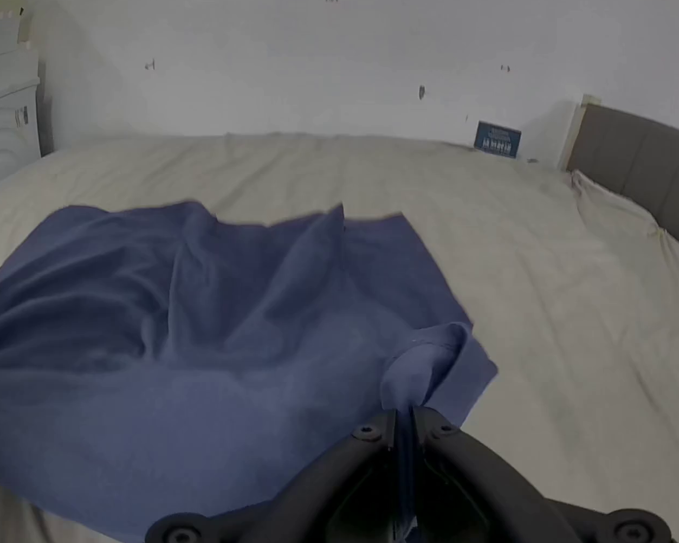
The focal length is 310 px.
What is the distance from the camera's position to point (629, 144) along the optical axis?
0.55 metres

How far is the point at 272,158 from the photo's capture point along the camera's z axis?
62.2 centimetres

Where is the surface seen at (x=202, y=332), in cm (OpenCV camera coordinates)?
(-9.9, 4.2, 20.7)

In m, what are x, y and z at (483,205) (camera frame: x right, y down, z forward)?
(0.232, -0.111, 0.459)

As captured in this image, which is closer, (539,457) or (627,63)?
(539,457)

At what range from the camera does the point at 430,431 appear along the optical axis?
0.265ft

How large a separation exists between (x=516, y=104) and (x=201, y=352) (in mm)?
1170

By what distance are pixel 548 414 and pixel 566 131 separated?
1201 millimetres

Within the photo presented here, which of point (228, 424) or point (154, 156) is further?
point (154, 156)

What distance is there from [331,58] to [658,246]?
1.04 meters

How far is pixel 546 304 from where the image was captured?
10.31 inches

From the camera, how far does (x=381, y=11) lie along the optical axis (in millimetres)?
745

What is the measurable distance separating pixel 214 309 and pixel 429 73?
993mm

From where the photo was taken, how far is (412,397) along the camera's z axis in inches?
4.56

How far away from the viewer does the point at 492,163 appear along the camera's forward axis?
2.496 ft

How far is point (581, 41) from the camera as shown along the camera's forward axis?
66.8cm

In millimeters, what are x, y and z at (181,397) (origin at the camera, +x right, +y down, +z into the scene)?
(-104, 77, 174)

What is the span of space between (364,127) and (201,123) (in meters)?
0.58

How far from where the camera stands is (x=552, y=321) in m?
0.24

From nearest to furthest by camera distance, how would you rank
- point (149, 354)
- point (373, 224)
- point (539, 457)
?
point (539, 457) → point (149, 354) → point (373, 224)

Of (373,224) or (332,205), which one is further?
(332,205)

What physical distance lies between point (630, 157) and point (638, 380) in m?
0.78

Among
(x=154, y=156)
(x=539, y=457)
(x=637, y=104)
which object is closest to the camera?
(x=539, y=457)
